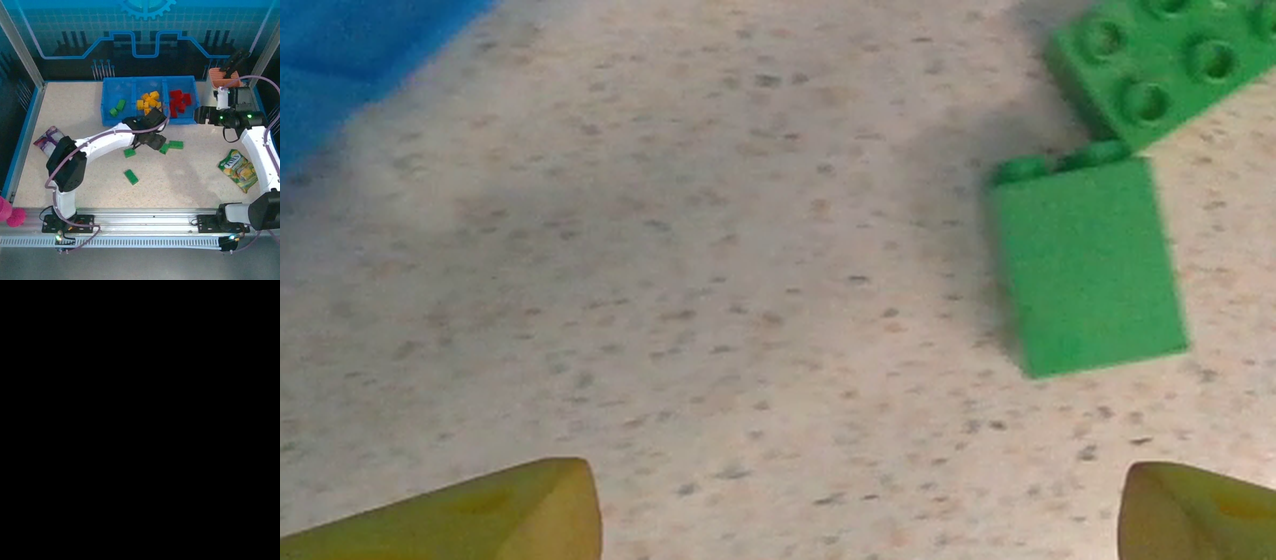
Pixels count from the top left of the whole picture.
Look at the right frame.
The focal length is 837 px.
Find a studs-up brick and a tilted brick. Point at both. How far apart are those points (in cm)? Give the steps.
Studs-up brick: pixel (1219, 10), depth ≈ 17.2 cm
Tilted brick: pixel (1083, 263), depth ≈ 16.0 cm
Offset in the image plane ≈ 6.1 cm
Depth offset = 17.2 − 16.0 = 1.2 cm
Distance = √(offset in the image plane² + depth offset²) = √(6.1² + 1.2²) = 6.2 cm
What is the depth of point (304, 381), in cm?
20.5
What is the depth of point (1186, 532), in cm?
7.5
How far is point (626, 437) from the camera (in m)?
0.197
